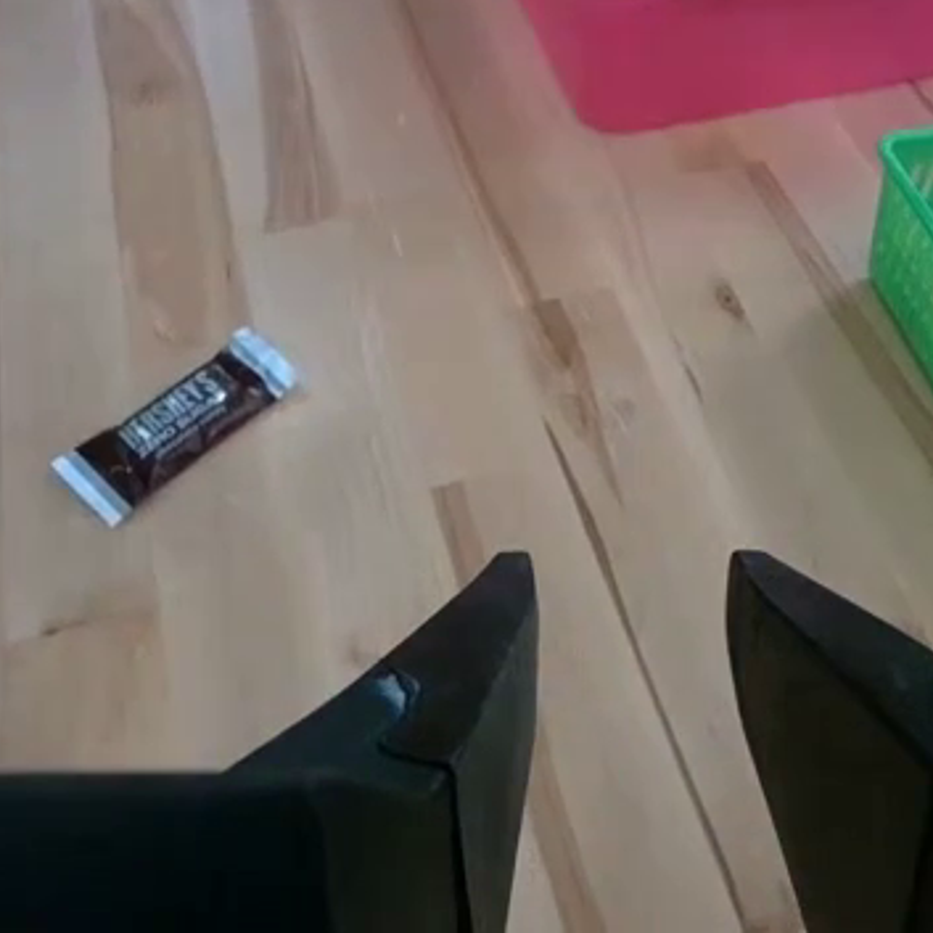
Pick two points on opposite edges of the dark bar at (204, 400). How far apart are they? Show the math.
Actual size ≈ 7.9 cm
Endpoints: (78, 498), (274, 346)
Apparent size = √((274 - 78)² + (498 - 346)²) = 248 px
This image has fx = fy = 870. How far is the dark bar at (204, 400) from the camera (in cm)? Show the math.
Distance from the camera = focal length · actual size / apparent size = 870 · 7.9 / 248 = 27.7 cm
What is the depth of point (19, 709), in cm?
24.1
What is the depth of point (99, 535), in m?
0.268
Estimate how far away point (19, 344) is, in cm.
30.3
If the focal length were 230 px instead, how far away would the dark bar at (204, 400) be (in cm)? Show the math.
Distance from the camera = focal length · actual size / apparent size = 230 · 7.9 / 248 = 7.3 cm
